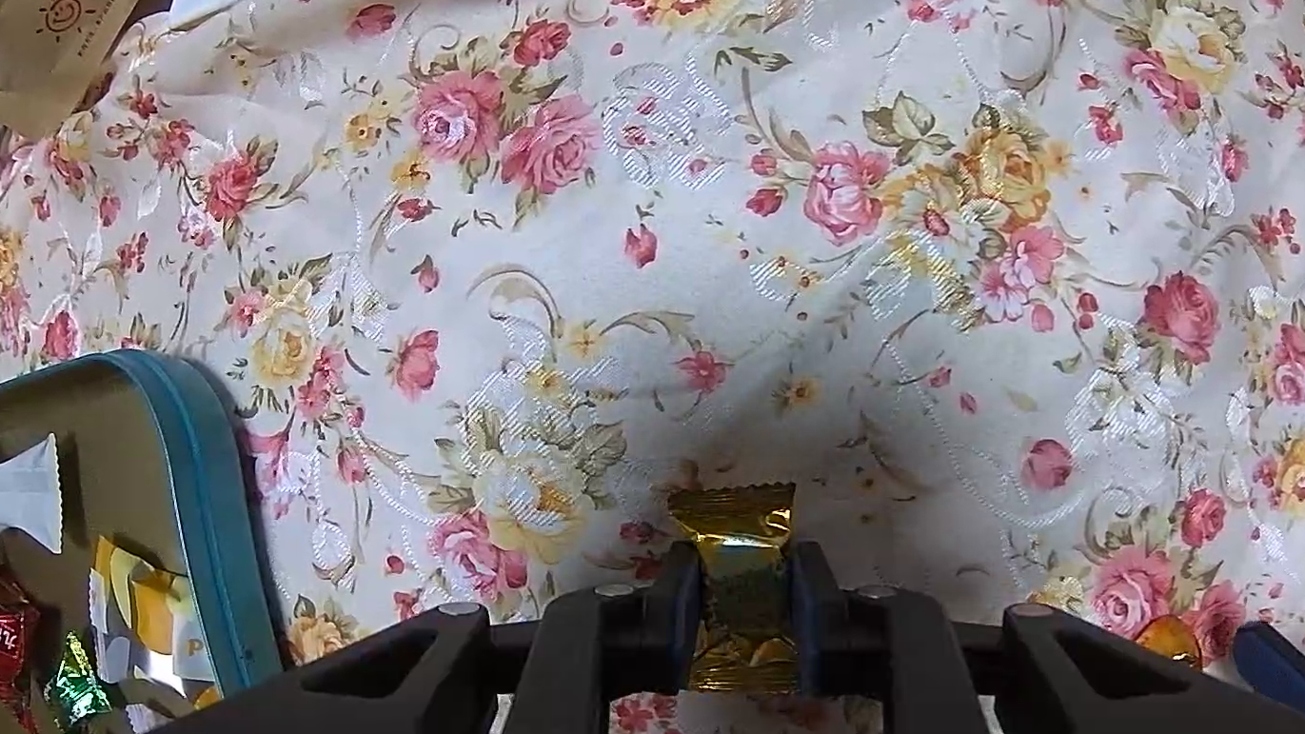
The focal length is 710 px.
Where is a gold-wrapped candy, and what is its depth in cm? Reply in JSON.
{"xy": [740, 530], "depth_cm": 15.3}
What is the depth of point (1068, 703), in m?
0.07
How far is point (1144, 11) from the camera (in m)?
0.16
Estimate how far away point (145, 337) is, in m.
0.17
